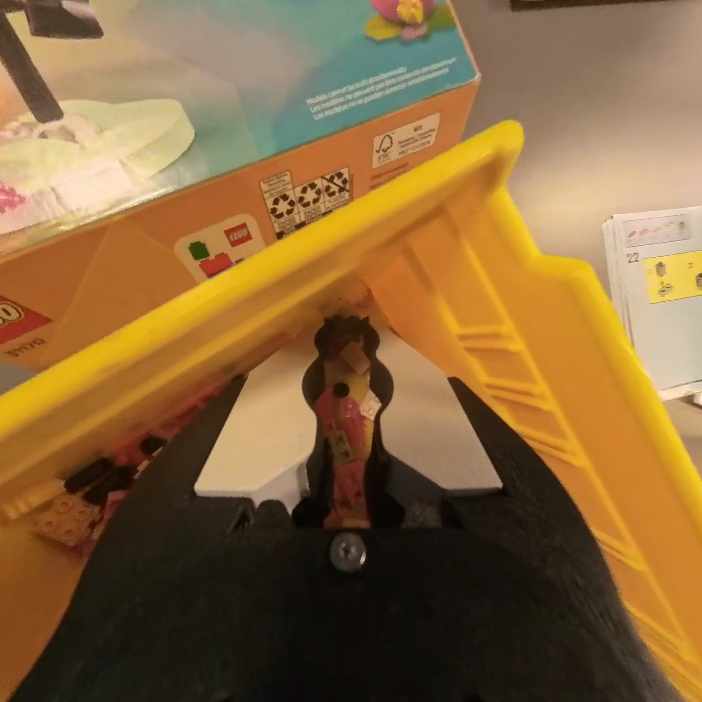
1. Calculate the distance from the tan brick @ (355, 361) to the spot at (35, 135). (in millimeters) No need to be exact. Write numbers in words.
one hundred twenty-eight millimetres
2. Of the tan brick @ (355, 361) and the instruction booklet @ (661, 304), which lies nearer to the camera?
the tan brick
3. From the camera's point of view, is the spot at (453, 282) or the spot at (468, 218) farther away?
the spot at (453, 282)
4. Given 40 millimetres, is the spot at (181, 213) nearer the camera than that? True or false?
false
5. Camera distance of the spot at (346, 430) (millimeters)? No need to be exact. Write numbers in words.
one hundred fifty-six millimetres
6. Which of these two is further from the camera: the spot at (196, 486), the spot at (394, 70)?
the spot at (394, 70)
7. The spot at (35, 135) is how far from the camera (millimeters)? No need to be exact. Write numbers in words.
seventy-six millimetres
